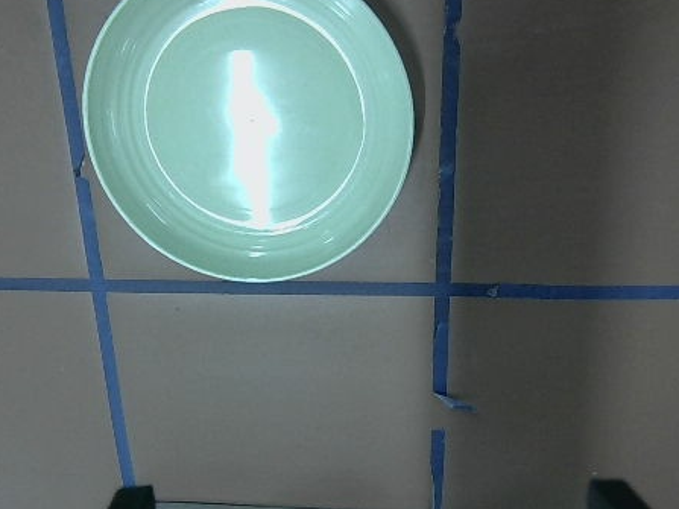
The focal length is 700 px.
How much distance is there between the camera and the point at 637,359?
48.3 cm

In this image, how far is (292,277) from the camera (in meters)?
0.46

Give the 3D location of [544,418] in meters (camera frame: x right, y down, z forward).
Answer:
(0.145, 0.116, 0.506)

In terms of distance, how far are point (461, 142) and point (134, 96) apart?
20.4 cm

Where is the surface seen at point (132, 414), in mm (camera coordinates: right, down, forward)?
(-157, 121, 530)

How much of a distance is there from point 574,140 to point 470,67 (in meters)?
0.08

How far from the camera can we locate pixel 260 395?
51.6 centimetres

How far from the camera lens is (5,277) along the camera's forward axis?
493mm

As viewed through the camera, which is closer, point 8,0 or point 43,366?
point 8,0

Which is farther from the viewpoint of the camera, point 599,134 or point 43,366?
point 43,366

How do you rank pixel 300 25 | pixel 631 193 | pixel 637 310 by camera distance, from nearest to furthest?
pixel 300 25 → pixel 631 193 → pixel 637 310

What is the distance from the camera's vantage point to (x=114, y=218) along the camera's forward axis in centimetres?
47.0

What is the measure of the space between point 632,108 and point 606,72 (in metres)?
0.03

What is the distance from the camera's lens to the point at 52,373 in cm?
52.1

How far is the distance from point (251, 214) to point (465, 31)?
0.17m

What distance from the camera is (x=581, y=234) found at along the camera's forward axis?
1.485ft

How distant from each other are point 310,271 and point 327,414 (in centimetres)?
12.2

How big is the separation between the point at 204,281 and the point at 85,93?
14.6 cm

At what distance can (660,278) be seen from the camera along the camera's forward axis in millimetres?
460

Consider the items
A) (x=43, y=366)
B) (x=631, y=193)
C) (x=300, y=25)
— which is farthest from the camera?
(x=43, y=366)

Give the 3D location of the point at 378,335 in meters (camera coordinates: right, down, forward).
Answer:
(0.027, 0.056, 0.490)

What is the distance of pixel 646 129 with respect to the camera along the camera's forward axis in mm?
424

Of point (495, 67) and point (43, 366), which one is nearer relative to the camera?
point (495, 67)
